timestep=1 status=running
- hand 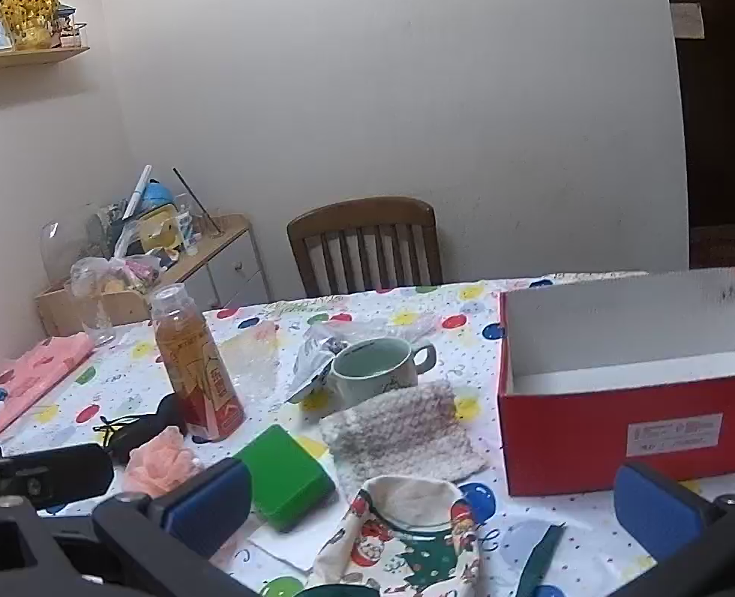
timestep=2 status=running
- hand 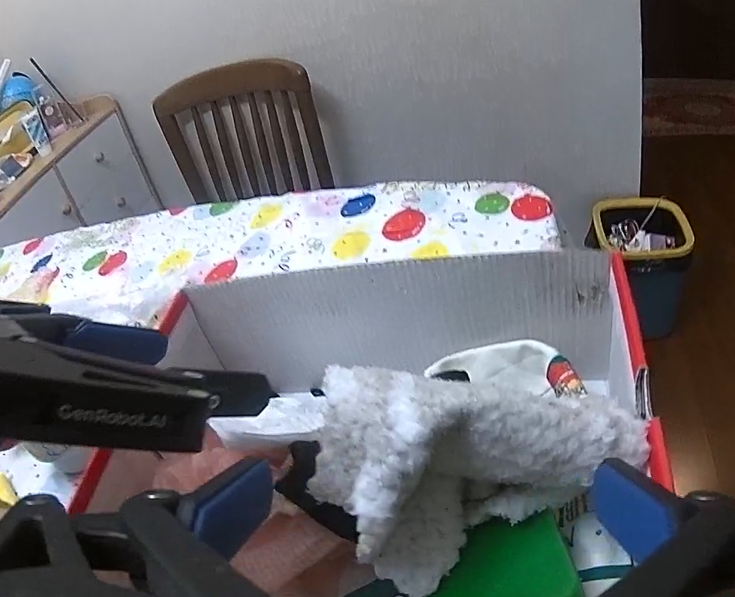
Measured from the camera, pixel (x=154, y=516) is 0.08 m away.
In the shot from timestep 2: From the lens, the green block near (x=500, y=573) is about 0.21 m away.
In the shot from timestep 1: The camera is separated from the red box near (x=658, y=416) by 0.38 m.
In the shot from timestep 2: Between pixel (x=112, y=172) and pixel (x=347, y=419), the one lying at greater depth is pixel (x=112, y=172).
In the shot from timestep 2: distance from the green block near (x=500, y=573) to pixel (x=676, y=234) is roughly 1.22 m
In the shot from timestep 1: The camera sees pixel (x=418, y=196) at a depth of 1.56 m.
